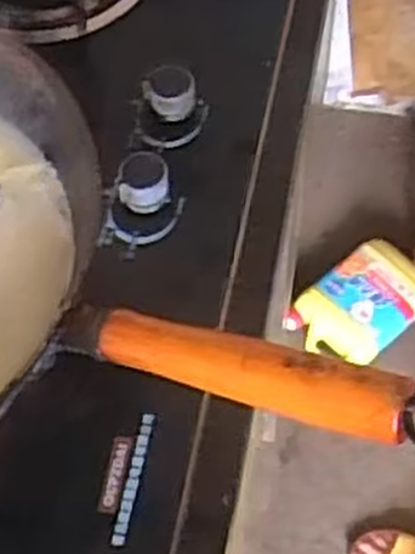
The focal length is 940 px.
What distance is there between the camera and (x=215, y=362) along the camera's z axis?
46.5 centimetres

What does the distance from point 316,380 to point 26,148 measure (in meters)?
0.295

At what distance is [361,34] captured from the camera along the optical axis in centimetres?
99.1

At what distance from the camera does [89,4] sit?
32.44 inches

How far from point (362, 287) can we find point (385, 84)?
20.24 inches

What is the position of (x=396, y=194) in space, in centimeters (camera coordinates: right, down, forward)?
(33.9, -14.8, 168.6)

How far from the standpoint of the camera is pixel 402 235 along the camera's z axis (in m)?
1.728

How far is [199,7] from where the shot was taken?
40.73 inches

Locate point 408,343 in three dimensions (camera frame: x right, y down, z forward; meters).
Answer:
(0.315, 0.102, 1.486)

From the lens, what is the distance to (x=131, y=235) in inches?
28.38

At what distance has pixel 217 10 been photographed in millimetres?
1047

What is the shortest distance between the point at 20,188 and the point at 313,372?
10.73 inches

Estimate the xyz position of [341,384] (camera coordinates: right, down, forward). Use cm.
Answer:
(6.1, 4.8, 43.2)

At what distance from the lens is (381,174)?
5.467 feet

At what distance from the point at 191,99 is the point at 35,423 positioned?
28.3cm

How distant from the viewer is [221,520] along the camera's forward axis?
625 millimetres

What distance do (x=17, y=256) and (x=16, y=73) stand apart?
0.124m
